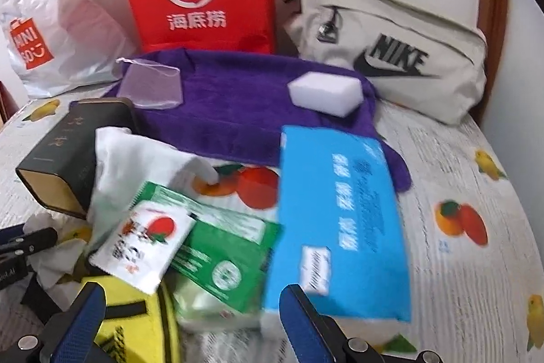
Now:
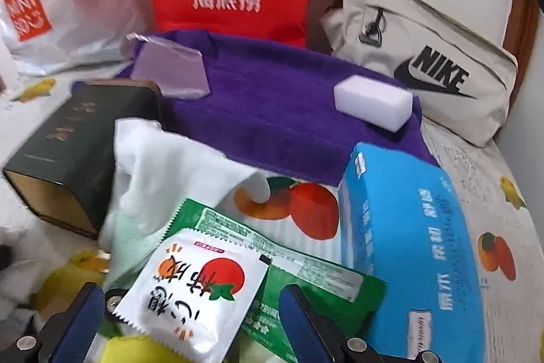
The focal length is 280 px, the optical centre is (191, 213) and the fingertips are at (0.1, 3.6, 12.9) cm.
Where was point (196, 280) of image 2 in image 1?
[143, 232]
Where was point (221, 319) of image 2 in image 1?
[158, 258]
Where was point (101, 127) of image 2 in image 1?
[86, 134]
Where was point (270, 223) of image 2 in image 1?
[218, 199]
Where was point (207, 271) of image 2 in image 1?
[151, 225]
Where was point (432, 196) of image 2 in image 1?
[347, 159]
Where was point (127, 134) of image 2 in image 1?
[103, 138]
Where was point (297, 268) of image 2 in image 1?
[216, 221]
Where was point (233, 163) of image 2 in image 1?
[180, 152]
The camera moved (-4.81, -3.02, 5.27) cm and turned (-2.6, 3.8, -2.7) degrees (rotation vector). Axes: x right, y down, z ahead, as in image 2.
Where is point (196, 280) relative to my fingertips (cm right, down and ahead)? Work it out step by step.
Same point in image 1: (143, 232)
Lens distortion: small
Without the rotation = (143, 232) rotated by (2.6, -3.8, 2.7) degrees = (123, 217)
Disparity in x = 123 − 196 = -73 px
Pixels from centre = 123 − 191 = -68 px
Depth = (focal length × move right − pixels from centre × move ahead) ÷ disparity = (280 × (-4.81) − (-68) × 5.27) ÷ (-73) = (-1346.8 − (-358.36)) ÷ (-73) = -988.44 ÷ (-73) = 13.5 cm
Right of the camera = (x − centre x) × depth ÷ focal length = (196 − 191) × 13.5 ÷ 280 = 0.2 cm
Down from the camera = (y − centre y) × depth ÷ focal length = (280 − 213) × 13.5 ÷ 280 = 3.2 cm
Offset = (right, down, depth) − fingertips = (0.2, 3.2, 13.5) − (0.1, 3.6, 12.9) = (0.1, -0.4, 0.6) cm
Is that point where the fingertips would close? maybe
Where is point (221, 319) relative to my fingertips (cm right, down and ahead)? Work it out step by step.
Same point in image 1: (158, 258)
Lens distortion: small
Without the rotation = (158, 258) rotated by (2.6, -3.8, 2.7) degrees = (137, 243)
Disparity in x = 137 − 221 = -84 px
Pixels from centre = 137 − 191 = -54 px
Depth = (focal length × move right − pixels from centre × move ahead) ÷ disparity = (280 × (-4.81) − (-54) × 5.27) ÷ (-84) = (-1346.8 − (-284.58)) ÷ (-84) = -1062.22 ÷ (-84) = 12.6 cm
Right of the camera ≈ 1.4 cm
Down from the camera ≈ 5.0 cm
Offset = (right, down, depth) − fingertips = (1.4, 5.0, 12.6) − (0.1, 3.6, 12.9) = (1.3, 1.4, -0.3) cm
Is that point where the fingertips would close? maybe
